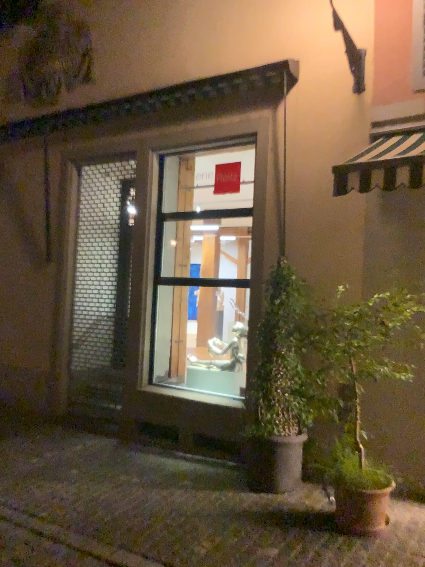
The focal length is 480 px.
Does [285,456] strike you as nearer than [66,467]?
Yes

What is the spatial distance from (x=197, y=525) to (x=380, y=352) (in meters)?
1.97

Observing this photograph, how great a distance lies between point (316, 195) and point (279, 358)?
1770 mm

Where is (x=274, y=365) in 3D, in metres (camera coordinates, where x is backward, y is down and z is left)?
(-4.53, 0.84, -0.60)

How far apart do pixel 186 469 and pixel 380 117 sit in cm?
402

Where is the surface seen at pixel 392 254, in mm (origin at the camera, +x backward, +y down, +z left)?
(-4500, -213, -1703)

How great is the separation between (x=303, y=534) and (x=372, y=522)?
20.2 inches

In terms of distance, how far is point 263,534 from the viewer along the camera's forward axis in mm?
3586

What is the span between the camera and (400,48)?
4383mm

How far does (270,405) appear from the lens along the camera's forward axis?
4535 mm

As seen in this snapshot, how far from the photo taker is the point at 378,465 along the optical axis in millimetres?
4438

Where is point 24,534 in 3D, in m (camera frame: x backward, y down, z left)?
(-3.60, 1.94, 1.41)

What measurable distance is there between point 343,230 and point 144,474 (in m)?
3.15

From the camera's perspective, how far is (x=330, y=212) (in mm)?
4840

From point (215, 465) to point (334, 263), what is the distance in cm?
241

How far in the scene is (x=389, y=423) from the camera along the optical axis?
4438mm

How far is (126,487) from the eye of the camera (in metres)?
4.46

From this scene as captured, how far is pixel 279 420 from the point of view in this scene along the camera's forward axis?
14.6 ft

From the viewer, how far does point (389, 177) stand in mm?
3240
